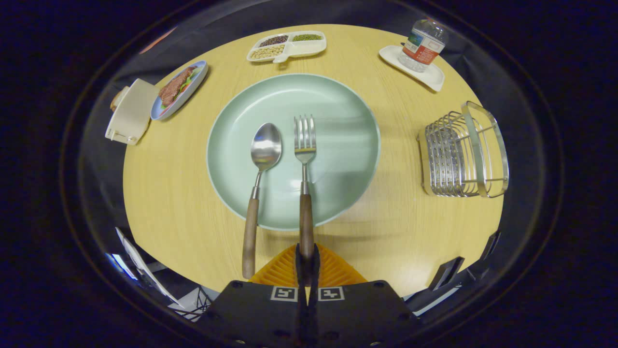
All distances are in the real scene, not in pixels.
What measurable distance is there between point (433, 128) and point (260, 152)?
20.9 centimetres

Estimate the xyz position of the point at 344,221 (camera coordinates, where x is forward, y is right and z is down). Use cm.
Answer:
(17.1, 3.6, 5.8)

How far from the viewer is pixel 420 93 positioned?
0.576ft

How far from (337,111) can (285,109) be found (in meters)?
0.067

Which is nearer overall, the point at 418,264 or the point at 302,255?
the point at 302,255

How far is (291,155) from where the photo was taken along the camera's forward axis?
0.587ft

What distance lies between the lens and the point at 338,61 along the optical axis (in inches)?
7.65

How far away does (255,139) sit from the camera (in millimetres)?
176

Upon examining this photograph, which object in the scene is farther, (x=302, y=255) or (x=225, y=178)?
(x=225, y=178)

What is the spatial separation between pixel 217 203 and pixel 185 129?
0.182 meters

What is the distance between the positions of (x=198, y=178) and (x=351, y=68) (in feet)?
1.048

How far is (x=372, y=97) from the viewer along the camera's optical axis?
18.2 centimetres

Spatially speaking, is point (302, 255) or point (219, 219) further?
point (219, 219)

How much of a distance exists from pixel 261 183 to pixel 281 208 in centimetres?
4.1

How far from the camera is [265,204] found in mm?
174

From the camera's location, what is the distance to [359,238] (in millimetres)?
167

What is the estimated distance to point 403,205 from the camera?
0.544 feet

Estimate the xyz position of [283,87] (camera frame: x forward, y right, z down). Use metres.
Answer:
(0.173, -0.040, -0.138)

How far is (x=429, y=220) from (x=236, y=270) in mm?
295

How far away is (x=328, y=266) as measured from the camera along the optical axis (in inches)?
3.83

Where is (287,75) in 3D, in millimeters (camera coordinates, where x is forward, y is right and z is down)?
(158, -33, -151)
